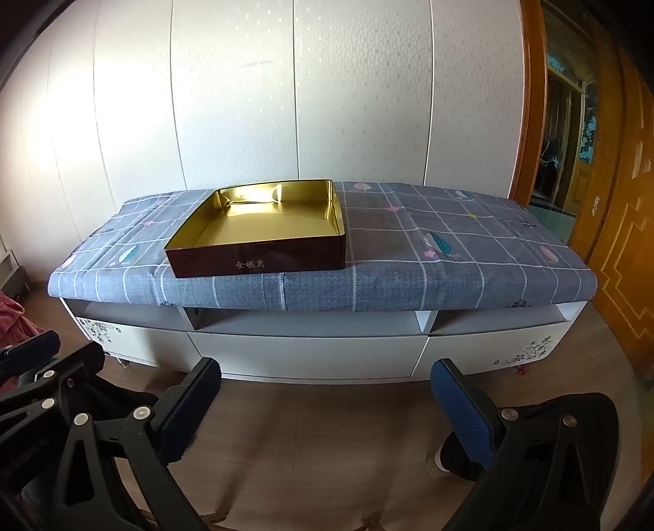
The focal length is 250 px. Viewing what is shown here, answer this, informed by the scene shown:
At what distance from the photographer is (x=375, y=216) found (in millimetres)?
504

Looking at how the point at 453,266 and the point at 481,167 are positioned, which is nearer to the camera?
the point at 453,266

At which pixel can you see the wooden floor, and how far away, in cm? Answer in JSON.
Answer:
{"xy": [327, 449], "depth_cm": 52.1}

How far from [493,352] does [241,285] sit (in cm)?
57.9

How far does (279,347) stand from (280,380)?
13.0 centimetres

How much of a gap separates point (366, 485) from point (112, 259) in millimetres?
784

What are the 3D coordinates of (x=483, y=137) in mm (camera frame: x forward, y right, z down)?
(602, 524, -485)

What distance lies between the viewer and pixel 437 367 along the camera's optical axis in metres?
0.10

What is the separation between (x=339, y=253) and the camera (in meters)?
0.34

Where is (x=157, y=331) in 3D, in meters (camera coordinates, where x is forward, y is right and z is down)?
(0.478, -0.385, 0.109)

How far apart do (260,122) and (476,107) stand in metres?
0.69

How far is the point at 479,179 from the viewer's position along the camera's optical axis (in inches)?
27.51

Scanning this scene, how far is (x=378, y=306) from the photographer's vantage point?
0.37 m

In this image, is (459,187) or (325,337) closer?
(325,337)

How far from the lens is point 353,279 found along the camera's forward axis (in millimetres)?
355

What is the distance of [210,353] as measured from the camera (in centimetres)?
51.0

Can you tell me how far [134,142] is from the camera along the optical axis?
0.60 m

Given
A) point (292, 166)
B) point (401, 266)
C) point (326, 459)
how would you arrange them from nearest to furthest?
point (401, 266) < point (326, 459) < point (292, 166)
